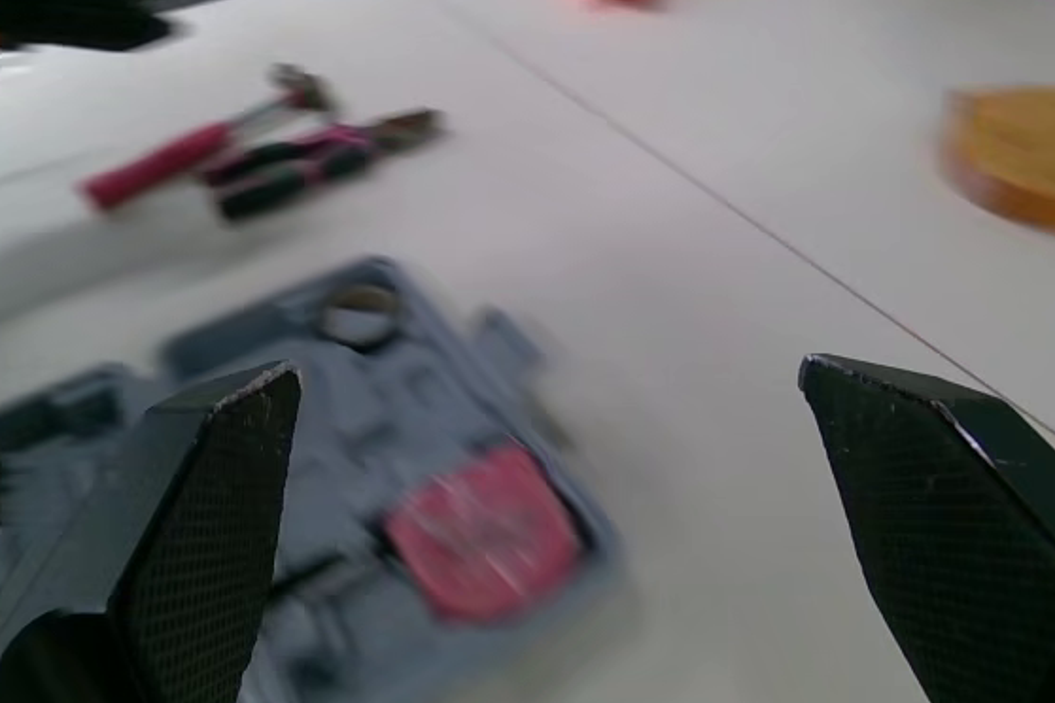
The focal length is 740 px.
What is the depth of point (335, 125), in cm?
47.4
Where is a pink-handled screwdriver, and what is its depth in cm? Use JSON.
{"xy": [303, 91], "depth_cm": 51.3}
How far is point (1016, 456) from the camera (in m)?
0.067
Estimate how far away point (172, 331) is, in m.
0.362
